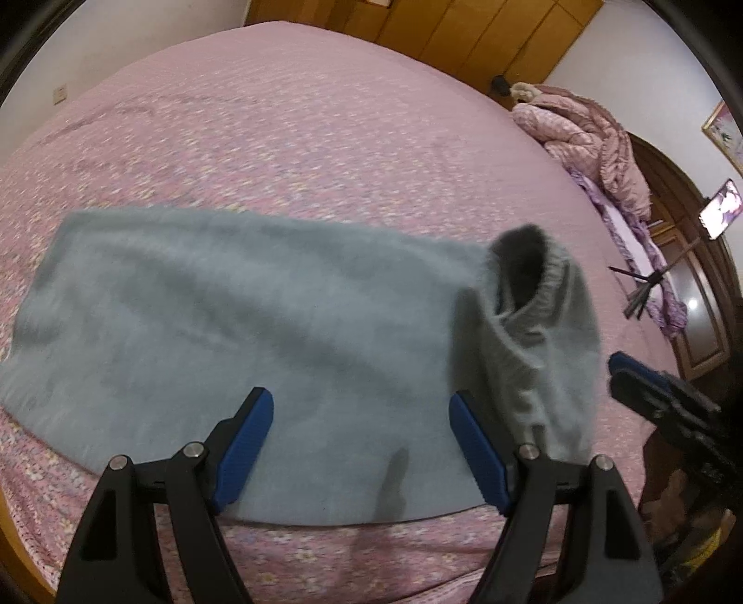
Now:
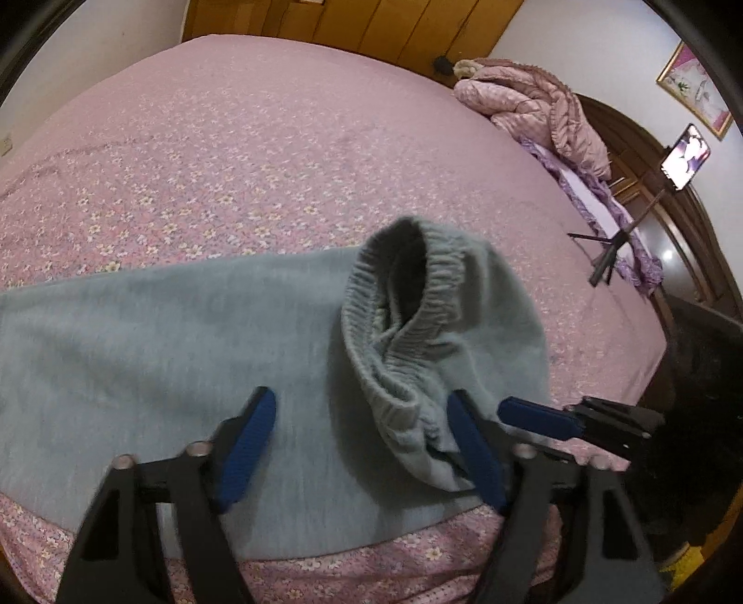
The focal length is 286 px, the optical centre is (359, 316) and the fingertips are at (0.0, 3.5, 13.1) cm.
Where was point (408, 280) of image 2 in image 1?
[514, 276]
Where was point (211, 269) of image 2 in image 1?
[352, 232]
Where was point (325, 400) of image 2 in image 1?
[445, 367]
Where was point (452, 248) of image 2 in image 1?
[560, 255]
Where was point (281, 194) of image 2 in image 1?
[396, 182]
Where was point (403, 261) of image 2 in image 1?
[515, 260]
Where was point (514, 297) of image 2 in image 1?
[586, 306]
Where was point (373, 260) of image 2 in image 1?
[499, 254]
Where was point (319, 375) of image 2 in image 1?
[444, 343]
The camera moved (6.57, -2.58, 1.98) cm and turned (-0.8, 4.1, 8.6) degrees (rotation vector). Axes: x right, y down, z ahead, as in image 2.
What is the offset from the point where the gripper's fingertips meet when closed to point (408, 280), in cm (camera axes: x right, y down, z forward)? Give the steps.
In image 1: (514, 276)
Lens distortion: too large to triangulate
Estimated depth ~ 16.1 cm
Right of the camera = (x - centre x) * depth / focal length = (408 - 359) * 16.1 / 286 = 2.8 cm
Down from the camera = (y - centre y) * depth / focal length = (280 - 316) * 16.1 / 286 = -2.0 cm
Offset = (right, down, depth) - fingertips = (2.8, -2.0, 16.1) - (0.0, 3.5, 13.1) = (2.8, -5.5, 3.0) cm
Between the fingers? no
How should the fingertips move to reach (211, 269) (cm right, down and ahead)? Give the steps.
In image 1: (352, 232)
Lens distortion: too large to triangulate
Estimated depth ~ 15.9 cm
Right of the camera ~ -9.2 cm
Down from the camera ~ -2.9 cm
Offset = (right, down, depth) - fingertips = (-9.2, -2.9, 15.9) - (0.0, 3.5, 13.1) = (-9.2, -6.4, 2.8) cm
Between the fingers? no
